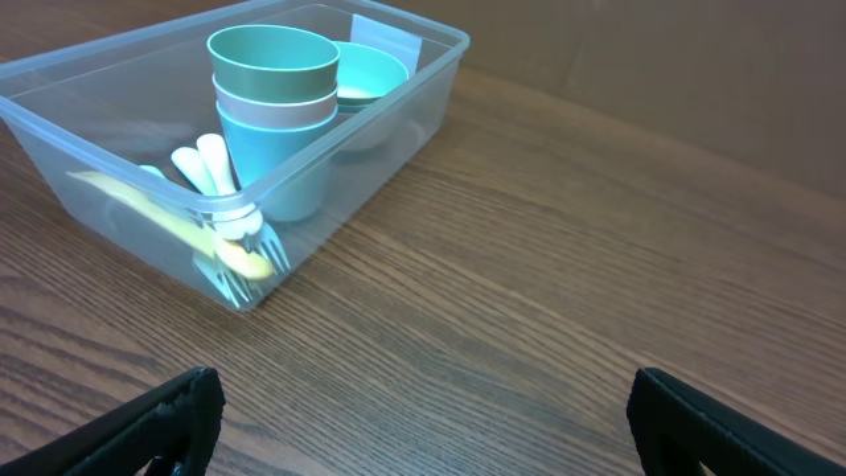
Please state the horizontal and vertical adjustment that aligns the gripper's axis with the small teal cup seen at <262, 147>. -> Jog 0.097 meters left and 0.012 meters up.
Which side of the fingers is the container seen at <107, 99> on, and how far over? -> Something like 0.217 meters left.
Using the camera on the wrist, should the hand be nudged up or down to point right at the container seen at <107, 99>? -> Up from the camera's view.
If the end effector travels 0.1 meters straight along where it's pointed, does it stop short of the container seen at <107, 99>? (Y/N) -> Y
